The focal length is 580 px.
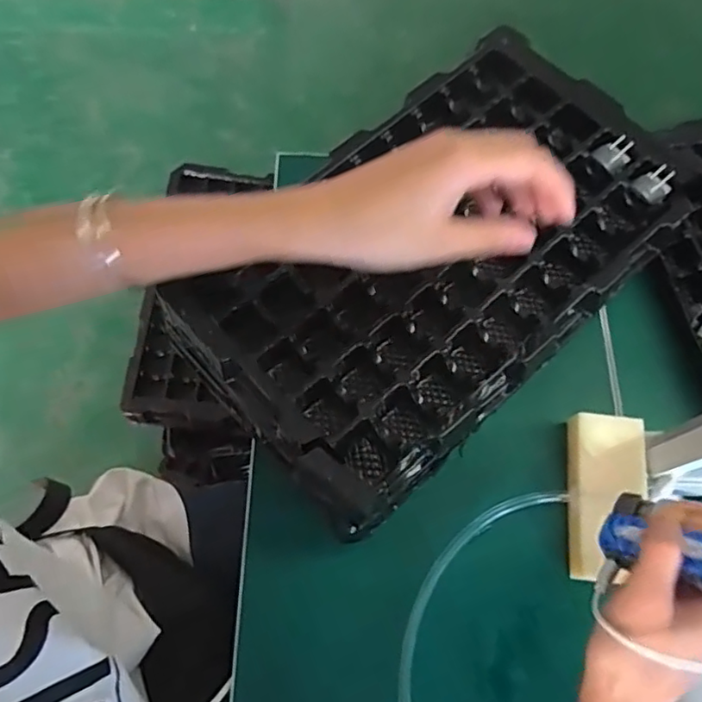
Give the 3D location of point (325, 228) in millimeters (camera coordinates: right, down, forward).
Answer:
(-13, -63, 304)

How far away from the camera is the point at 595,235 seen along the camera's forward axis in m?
0.428

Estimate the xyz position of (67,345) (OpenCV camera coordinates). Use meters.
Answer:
(-0.615, -0.012, 1.270)

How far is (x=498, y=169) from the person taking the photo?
29.5 cm

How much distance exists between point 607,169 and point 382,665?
397 millimetres

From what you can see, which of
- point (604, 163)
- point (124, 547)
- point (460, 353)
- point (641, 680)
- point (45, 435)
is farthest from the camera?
point (45, 435)

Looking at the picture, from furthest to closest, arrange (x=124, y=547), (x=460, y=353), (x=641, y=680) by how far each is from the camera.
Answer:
(x=124, y=547)
(x=460, y=353)
(x=641, y=680)

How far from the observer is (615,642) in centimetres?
30.5

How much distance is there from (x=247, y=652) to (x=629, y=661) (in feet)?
0.824

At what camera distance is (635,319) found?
546mm

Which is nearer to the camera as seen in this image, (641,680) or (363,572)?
(641,680)

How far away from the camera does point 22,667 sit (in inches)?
9.31

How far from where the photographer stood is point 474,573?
430 millimetres

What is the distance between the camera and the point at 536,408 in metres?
0.480

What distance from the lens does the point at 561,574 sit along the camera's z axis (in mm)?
430

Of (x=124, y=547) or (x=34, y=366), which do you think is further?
(x=34, y=366)

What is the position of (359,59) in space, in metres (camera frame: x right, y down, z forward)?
(0.024, -0.861, 1.728)

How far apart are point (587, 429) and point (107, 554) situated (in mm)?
398

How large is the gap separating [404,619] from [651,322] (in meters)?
0.360

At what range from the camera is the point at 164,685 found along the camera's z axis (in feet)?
1.306

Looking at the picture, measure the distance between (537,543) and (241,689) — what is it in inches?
9.28

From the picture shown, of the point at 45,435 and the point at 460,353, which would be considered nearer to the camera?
the point at 460,353

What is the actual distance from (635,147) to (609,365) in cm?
17.1
